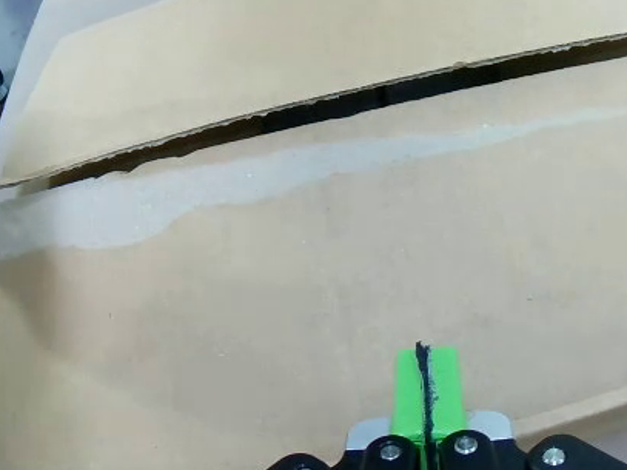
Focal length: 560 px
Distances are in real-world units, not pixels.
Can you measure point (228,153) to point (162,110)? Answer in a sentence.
In the real scene, point (228,153) and point (162,110) are separated by 3.8 centimeters, point to point.
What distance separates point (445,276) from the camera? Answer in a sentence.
The picture puts point (445,276) at a depth of 17.1 centimeters.
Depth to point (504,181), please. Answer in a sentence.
The range from the camera to point (504,181) is 18.0 centimeters.
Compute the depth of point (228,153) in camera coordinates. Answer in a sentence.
The camera is separated from point (228,153) by 20.8 centimeters.
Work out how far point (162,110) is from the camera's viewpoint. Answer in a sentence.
Looking through the camera, point (162,110) is about 22.1 centimeters away.
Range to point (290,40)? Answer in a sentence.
Point (290,40) lies at roughly 22.8 centimeters from the camera.
